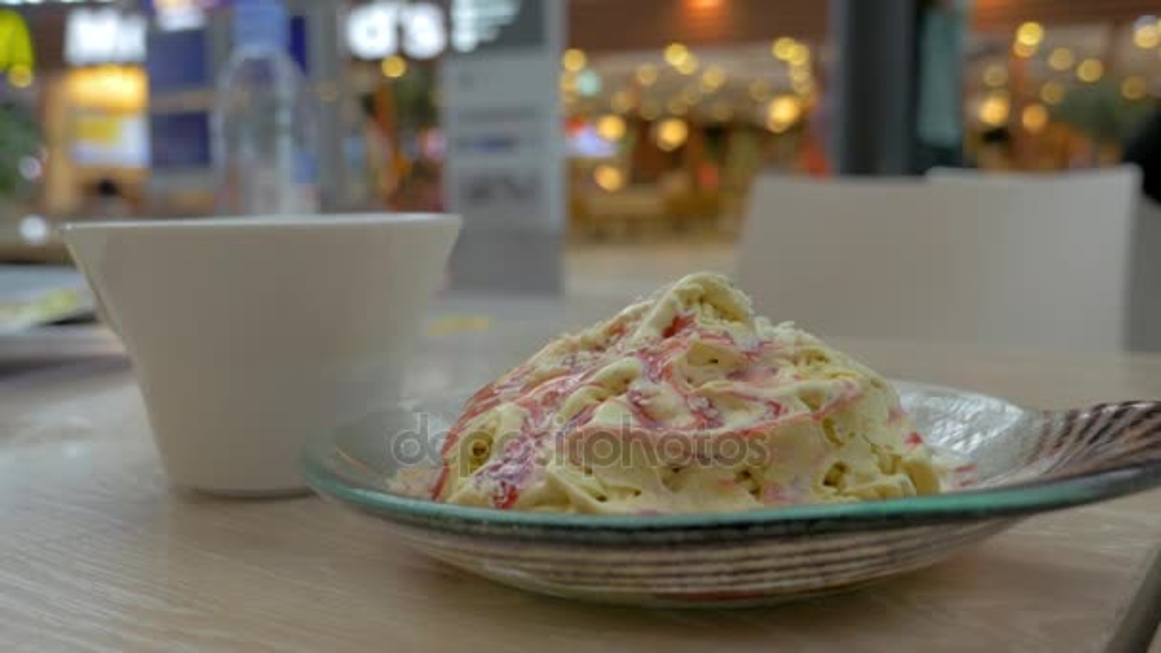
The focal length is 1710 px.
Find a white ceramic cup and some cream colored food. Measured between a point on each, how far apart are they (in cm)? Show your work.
White ceramic cup: pixel (262, 329), depth: about 52.8 cm
Cream colored food: pixel (682, 419), depth: about 43.7 cm
Difference in the image plane: about 12.6 cm
Depth difference = 52.8 - 43.7 = 9.1 cm
Distance = sqrt(difference in the image plane^2 + depth difference^2) = sqrt(12.6^2 + 9.1^2) = 15.5 cm
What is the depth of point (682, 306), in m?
0.476
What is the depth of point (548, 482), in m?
0.423
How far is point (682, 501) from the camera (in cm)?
42.3
